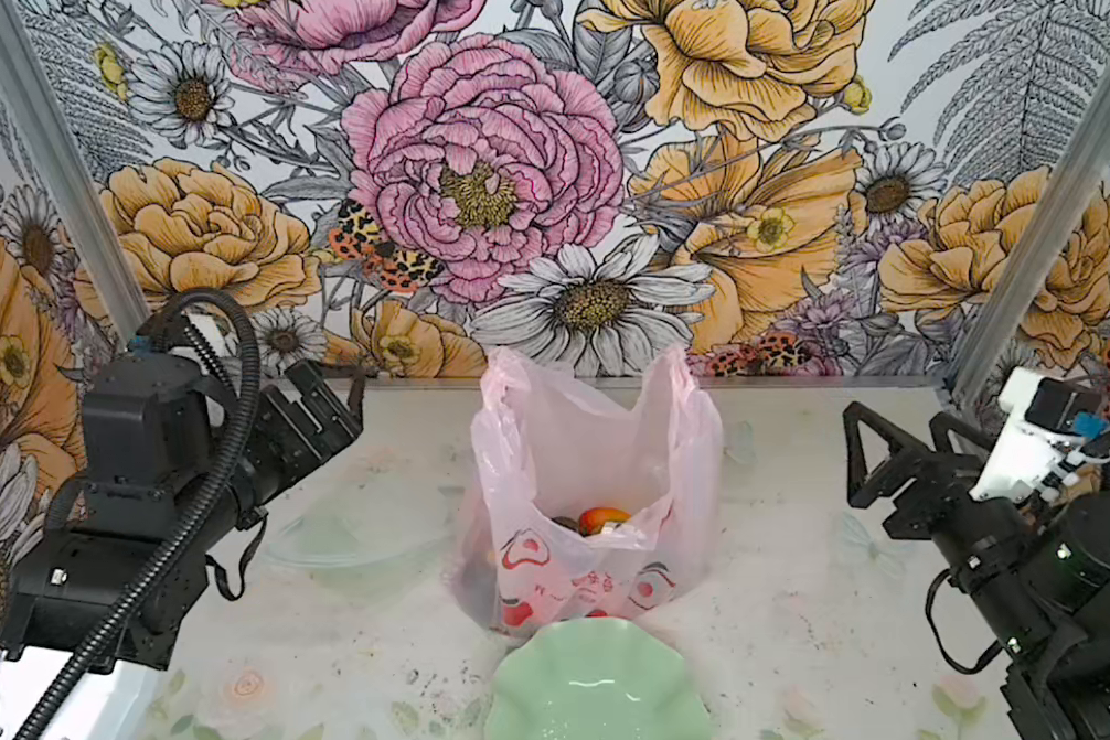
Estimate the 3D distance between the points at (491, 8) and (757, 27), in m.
0.287
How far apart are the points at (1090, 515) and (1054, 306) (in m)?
0.740
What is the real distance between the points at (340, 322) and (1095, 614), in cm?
98.1
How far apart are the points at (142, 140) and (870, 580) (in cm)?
102.8
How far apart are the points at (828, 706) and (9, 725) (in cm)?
79.6
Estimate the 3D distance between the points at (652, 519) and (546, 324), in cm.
48.9
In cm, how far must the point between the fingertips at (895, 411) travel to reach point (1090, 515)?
19.5
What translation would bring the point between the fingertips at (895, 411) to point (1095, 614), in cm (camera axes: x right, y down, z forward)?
3.4, 12.6, -18.4
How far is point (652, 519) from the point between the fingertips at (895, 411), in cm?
24.6
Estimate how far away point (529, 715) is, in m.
0.897
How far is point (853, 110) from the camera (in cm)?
97.8
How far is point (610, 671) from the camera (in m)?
0.929
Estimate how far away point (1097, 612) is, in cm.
47.6
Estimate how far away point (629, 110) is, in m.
0.975
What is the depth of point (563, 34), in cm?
91.5
